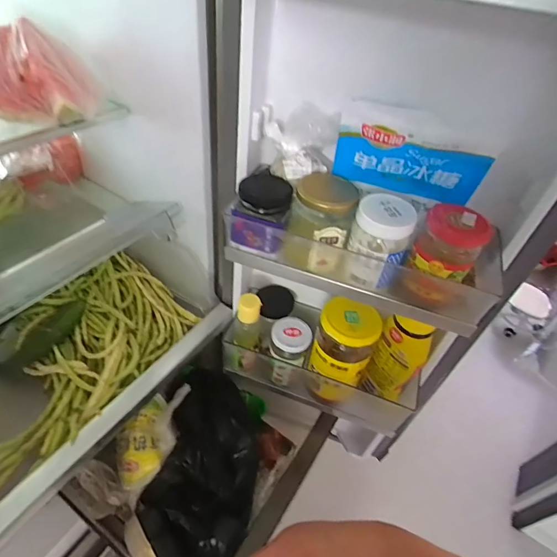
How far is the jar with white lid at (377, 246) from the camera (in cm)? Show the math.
Edge pixels: (393, 194), (364, 288)
Physical span ≈ 10.3 cm
Span in the image = √((393 − 364)² + (288 − 194)²) = 98 px
Focal length ≈ 370 px
Depth = focal length × physical span / span in the image = 370 × 10.3 / 98 = 38.9 cm
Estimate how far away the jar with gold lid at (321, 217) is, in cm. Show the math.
Edge pixels: (332, 173), (304, 269)
Physical span ≈ 11.0 cm
Span in the image = √((332 − 304)² + (269 − 173)²) = 100 px
Depth = focal length × physical span / span in the image = 370 × 11.0 / 100 = 40.7 cm
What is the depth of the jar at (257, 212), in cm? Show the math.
Edge pixels: (268, 168), (248, 251)
Physical span ≈ 9.7 cm
Span in the image = √((268 − 248)² + (251 − 168)²) = 85 px
Depth = focal length × physical span / span in the image = 370 × 9.7 / 85 = 42.2 cm
